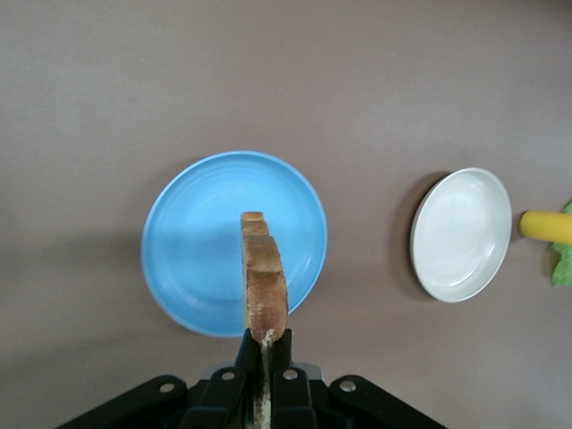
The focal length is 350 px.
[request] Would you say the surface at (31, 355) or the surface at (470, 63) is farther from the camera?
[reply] The surface at (470, 63).
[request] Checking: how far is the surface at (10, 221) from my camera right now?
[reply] Roughly 0.301 metres.
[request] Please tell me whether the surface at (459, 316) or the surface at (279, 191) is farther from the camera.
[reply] The surface at (459, 316).
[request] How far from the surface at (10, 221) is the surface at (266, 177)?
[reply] Roughly 0.239 metres.
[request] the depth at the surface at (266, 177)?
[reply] Roughly 0.380 metres.
